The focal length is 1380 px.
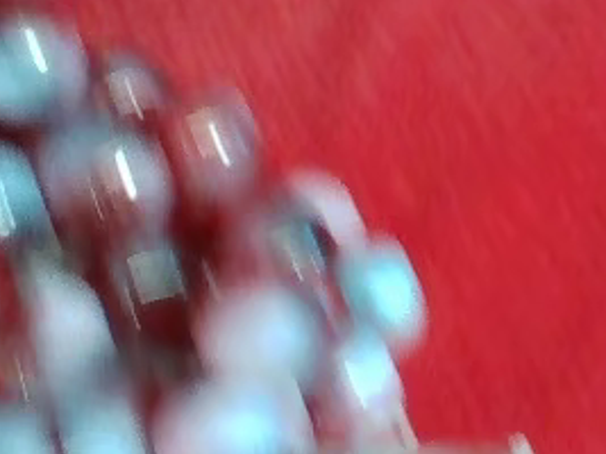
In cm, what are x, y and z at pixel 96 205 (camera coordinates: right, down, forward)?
(-3.0, -0.3, 20.4)

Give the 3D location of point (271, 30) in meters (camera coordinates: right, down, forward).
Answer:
(-0.006, -0.035, 0.246)

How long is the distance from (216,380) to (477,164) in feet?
0.264

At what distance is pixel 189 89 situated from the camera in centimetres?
24.6

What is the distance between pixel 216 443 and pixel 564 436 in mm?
91

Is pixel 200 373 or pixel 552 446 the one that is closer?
pixel 200 373

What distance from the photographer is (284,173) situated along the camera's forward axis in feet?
0.815

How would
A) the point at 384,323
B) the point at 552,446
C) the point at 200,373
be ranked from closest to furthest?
the point at 200,373 → the point at 384,323 → the point at 552,446

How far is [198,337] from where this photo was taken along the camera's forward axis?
195 millimetres

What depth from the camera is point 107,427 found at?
0.654 ft

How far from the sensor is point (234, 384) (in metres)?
0.190

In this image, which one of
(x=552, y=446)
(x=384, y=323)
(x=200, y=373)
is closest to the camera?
(x=200, y=373)

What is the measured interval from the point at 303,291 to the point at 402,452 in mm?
68

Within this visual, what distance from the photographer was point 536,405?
256mm

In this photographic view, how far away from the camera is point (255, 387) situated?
0.191 m

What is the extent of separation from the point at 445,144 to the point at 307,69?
2.8 centimetres

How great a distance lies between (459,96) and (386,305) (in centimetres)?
4.9

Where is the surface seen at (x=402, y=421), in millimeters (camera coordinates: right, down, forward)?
(18, 36, 253)

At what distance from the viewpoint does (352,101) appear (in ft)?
0.814

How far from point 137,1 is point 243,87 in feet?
0.076

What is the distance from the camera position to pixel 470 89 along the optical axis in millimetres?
249
